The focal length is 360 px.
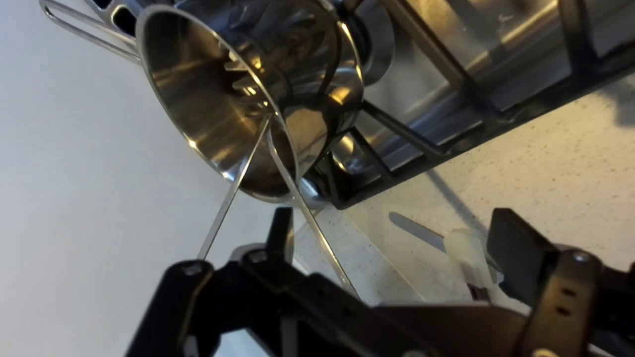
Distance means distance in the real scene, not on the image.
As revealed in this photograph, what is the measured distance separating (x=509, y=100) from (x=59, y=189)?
1.549ft

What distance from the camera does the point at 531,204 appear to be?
344 millimetres

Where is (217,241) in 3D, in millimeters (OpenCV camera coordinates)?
(-137, 83, 485)

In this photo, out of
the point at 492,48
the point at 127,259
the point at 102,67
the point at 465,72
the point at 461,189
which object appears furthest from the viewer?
the point at 102,67

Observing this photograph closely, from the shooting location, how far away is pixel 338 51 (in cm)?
26.9

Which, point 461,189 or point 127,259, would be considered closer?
point 461,189

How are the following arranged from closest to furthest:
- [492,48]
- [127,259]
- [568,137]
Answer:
[492,48] < [568,137] < [127,259]

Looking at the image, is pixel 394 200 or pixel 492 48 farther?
pixel 394 200

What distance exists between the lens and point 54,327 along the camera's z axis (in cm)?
38.9

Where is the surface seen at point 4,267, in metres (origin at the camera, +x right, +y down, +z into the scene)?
(-0.333, 0.093, 0.385)

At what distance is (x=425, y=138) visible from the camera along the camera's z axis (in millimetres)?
314

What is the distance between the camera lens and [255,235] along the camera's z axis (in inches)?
20.03

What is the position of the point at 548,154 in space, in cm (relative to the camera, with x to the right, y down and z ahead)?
(19.4, -2.1, 30.9)

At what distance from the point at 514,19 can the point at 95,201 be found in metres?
0.464

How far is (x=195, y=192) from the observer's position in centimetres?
49.1

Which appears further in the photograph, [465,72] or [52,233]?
[52,233]

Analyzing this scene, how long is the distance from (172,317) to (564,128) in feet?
1.030

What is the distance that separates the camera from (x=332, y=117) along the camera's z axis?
27.6 cm

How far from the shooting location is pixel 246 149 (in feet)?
1.183

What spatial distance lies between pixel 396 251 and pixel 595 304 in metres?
0.447

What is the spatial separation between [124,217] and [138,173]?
59 mm

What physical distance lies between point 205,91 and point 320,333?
301mm

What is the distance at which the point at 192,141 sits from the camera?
34.8 centimetres
